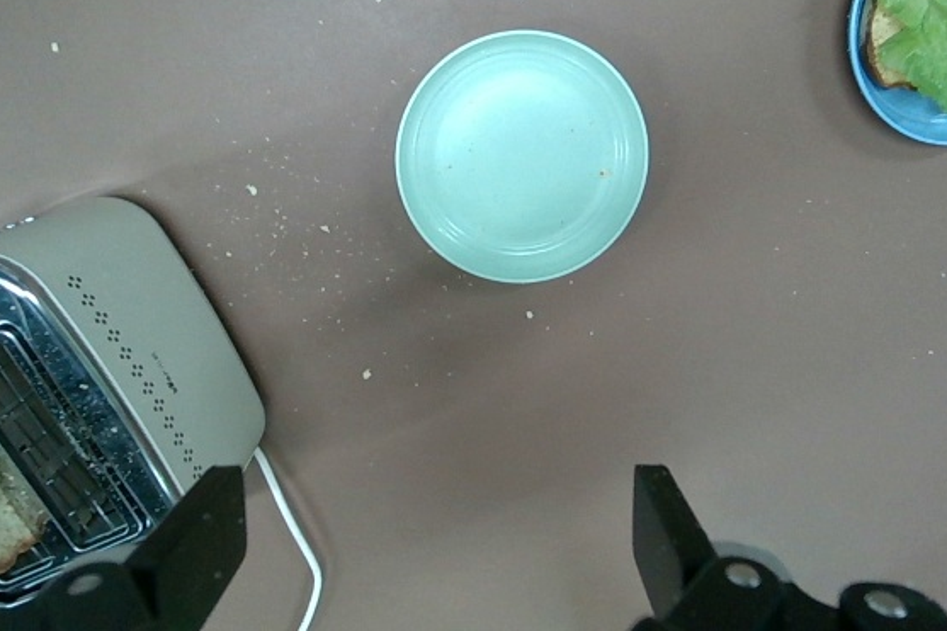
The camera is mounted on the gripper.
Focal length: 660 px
Q1. The plate at (521, 153), relative to the gripper: left side or right side? Tell me briefly.
A1. My answer: right.

Q2. Give the along-axis distance from the fingertip plane to the plate at (521, 153). Tell me briefly.
A2. Around 14.8 inches to go.

Q3. up or down, end-effector frame, gripper line to the plate at (521, 153), how far
Tell me briefly.
A3. 3.6 inches up relative to the gripper axis.

